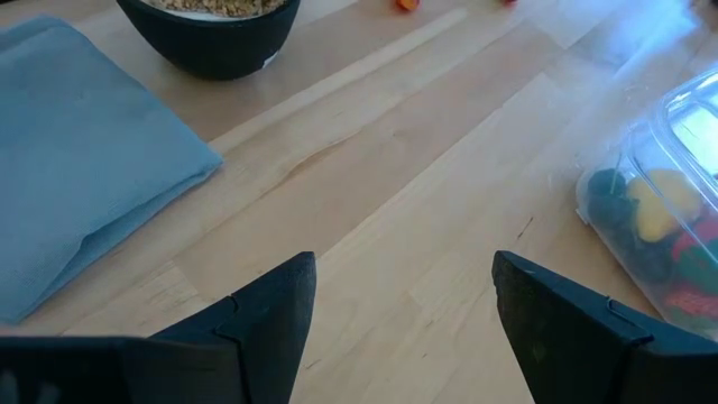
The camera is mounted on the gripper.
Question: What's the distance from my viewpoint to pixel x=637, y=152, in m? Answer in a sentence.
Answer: The camera is separated from pixel x=637, y=152 by 0.220 m.

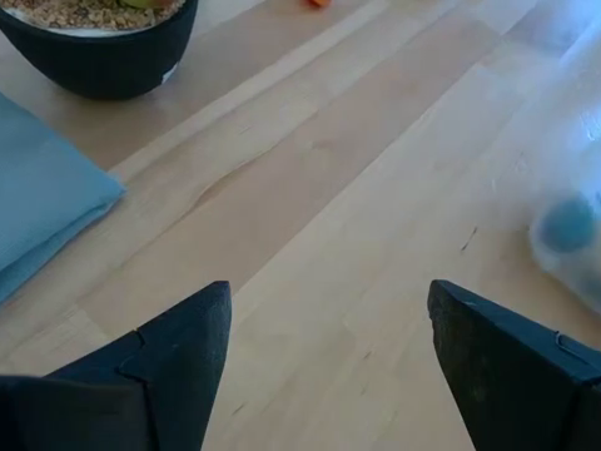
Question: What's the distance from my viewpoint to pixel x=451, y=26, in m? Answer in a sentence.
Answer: The camera is separated from pixel x=451, y=26 by 0.355 m.

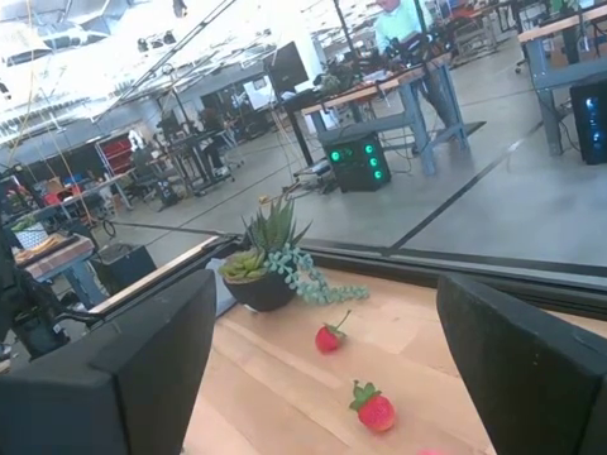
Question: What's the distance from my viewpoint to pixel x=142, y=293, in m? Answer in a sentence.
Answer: The camera is separated from pixel x=142, y=293 by 0.787 m.

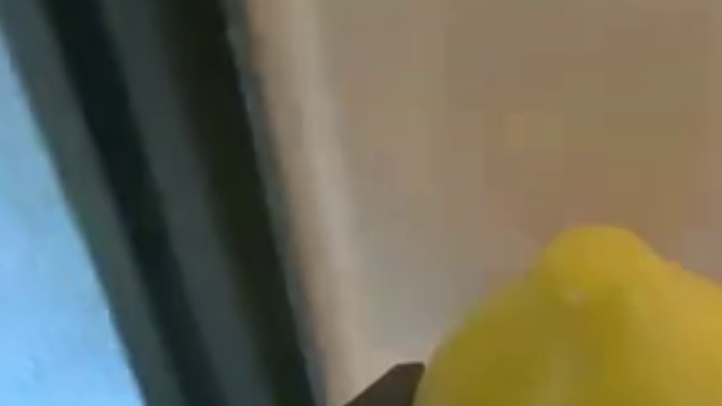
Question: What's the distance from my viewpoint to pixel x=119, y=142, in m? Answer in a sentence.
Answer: The camera is separated from pixel x=119, y=142 by 0.108 m.

